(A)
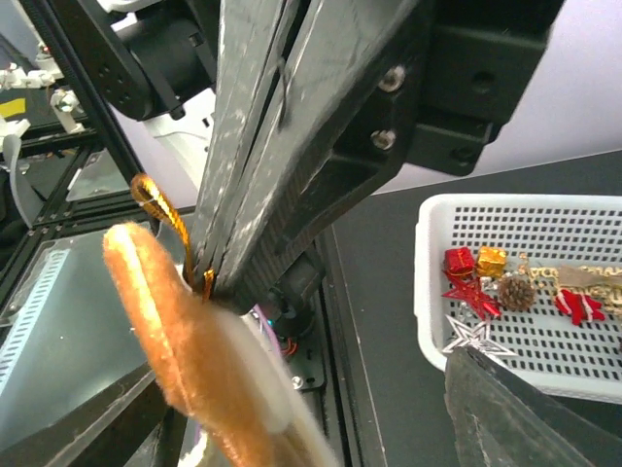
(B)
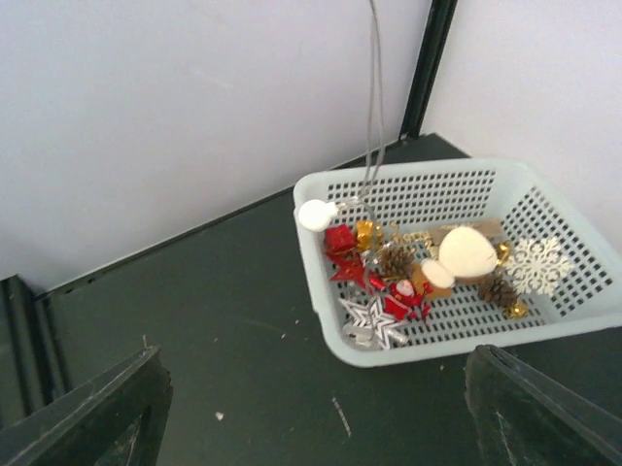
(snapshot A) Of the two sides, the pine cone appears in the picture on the right.
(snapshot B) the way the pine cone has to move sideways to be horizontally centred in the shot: left.
